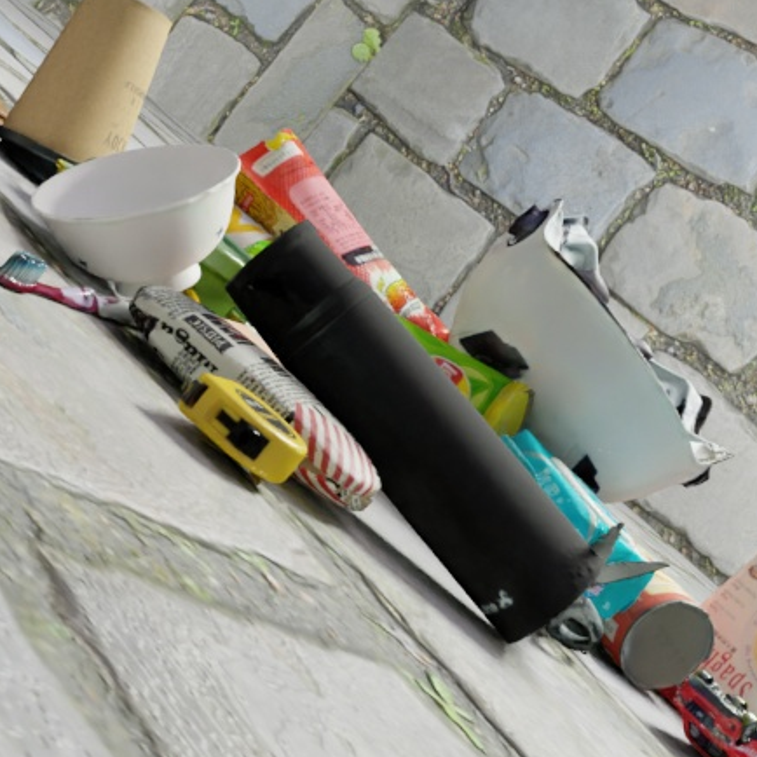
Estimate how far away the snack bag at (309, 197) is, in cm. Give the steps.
Opposite edges: (277, 131), (440, 339)
Real span across the line of sight ≈ 19.9 cm
Span in pixels = √((440 − 277)² + (339 − 131)²) = 264 px
Focal length ≈ 1600 px
Distance = focal length × real span / span in pixels = 1600 × 19.9 / 264 = 120.6 cm
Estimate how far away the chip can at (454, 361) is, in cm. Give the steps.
Opposite edges: (209, 260), (529, 397)
Real span across the line of sight ≈ 23.1 cm
Span in pixels = √((529 − 209)² + (397 − 260)²) = 348 px
Distance = focal length × real span / span in pixels = 1600 × 23.1 / 348 = 106.2 cm
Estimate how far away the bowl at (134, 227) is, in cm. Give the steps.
Opposite edges: (32, 208), (233, 208)
Real span across the line of sight ≈ 11.4 cm
Span in pixels = 233 − 32 = 201 px
Distance = focal length × real span / span in pixels = 1600 × 11.4 / 201 = 90.7 cm
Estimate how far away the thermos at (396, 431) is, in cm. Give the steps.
Opposite edges: (267, 249), (561, 613)
Real span across the line of sight ≈ 25.2 cm
Span in pixels = √((561 − 267)² + (613 − 249)²) = 468 px
Distance = focal length × real span / span in pixels = 1600 × 25.2 / 468 = 86.2 cm
